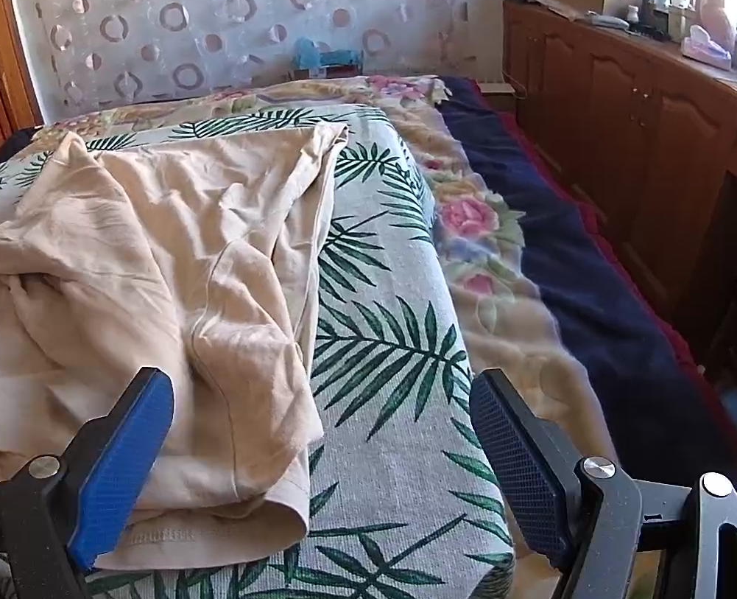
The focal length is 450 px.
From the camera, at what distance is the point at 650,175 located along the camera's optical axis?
1128 mm

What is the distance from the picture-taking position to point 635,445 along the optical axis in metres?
0.438

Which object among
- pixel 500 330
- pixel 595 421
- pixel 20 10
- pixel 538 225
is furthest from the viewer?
pixel 20 10

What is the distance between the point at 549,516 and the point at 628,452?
46.5cm

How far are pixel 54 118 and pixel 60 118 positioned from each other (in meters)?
0.034

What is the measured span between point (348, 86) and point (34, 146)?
99.1 cm

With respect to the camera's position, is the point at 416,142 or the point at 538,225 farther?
the point at 416,142

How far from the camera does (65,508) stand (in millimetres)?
61

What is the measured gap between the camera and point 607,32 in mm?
1154

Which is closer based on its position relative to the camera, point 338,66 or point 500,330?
point 500,330

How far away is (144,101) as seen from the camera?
1.857m

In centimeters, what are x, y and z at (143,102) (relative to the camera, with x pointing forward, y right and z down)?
(185.7, -107.7, -94.1)

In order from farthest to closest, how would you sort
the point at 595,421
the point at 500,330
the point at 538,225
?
the point at 538,225 > the point at 500,330 > the point at 595,421

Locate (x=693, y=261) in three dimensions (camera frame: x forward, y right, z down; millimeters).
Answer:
(1016, 897, -76)

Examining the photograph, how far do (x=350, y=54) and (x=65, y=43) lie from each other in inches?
54.87

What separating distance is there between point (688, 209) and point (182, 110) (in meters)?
1.506

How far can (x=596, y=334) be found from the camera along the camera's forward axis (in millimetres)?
555

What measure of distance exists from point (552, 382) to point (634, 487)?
18.74 inches

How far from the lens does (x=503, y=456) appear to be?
9.9cm

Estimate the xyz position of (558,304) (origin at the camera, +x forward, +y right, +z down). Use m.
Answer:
(0.598, 0.265, 0.011)

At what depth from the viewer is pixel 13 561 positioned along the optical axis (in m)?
0.044

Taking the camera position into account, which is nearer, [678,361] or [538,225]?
[678,361]

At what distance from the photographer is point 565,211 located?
76.2 centimetres
